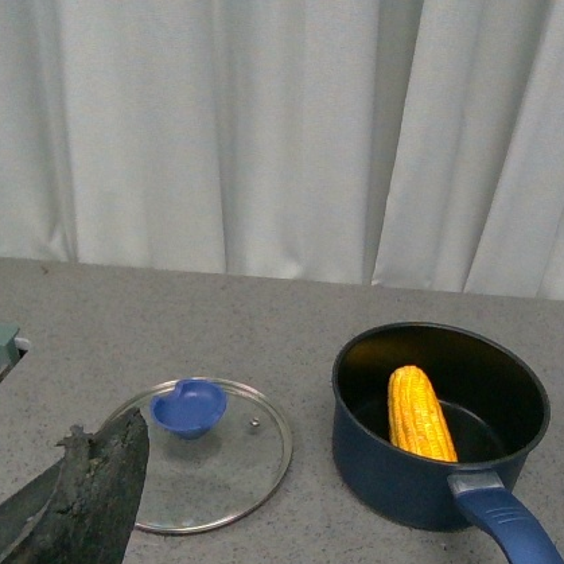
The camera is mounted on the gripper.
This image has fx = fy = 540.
Would moving the gripper 0.49 metres in its pointing direction leave it still before the lid at (221,442)?
nope
The pot at (494,401) — depth?
0.482 metres
In the approach direction, what's the distance between the fingertips and the corn at (419,428)?
0.236 metres
